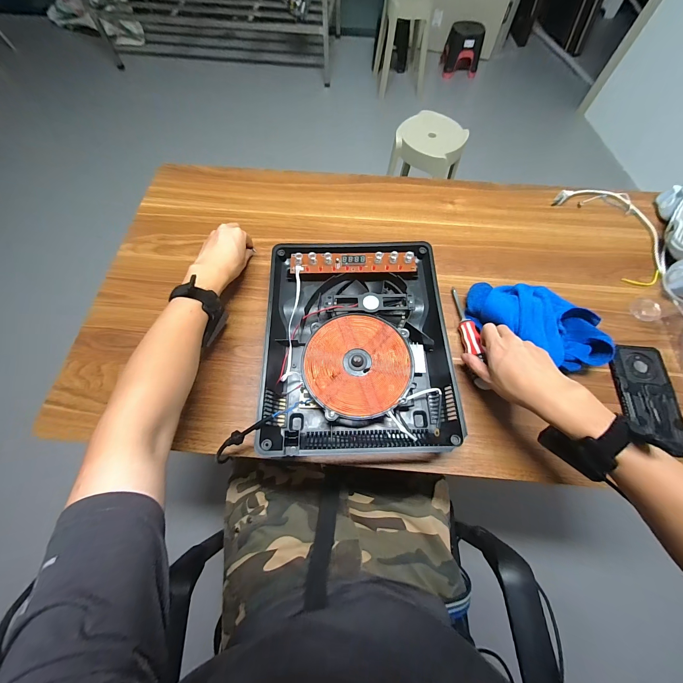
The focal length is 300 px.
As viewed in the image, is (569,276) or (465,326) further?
(569,276)

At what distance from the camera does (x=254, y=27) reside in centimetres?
199.7

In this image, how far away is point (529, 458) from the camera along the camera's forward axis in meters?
0.425

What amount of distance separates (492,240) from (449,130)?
852 mm

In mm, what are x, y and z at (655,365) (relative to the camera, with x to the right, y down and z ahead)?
(499, 39, 470)

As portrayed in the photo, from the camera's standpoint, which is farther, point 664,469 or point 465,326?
point 465,326

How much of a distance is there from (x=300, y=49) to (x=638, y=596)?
10.464 feet

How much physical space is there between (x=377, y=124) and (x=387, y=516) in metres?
2.540

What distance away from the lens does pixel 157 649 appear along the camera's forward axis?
0.757 ft

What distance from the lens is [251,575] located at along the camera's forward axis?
493mm

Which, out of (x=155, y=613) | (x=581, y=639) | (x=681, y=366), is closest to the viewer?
(x=155, y=613)

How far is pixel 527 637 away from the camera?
0.409 meters

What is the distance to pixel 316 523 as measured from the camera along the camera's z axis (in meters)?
0.526

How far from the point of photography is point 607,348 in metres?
0.444

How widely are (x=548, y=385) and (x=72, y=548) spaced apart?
18.40 inches

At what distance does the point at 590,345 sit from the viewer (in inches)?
18.10

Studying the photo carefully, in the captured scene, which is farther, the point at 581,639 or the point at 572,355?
the point at 581,639

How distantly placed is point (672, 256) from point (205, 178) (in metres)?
0.930

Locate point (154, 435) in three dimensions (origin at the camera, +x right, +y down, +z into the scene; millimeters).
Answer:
(-188, 95, 298)

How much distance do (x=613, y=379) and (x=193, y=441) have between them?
2.142 ft

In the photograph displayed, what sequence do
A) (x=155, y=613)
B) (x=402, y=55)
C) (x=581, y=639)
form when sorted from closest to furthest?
(x=155, y=613), (x=581, y=639), (x=402, y=55)

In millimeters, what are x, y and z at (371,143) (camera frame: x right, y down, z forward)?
(227, -1518, 2276)

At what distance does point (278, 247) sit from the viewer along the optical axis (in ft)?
1.644
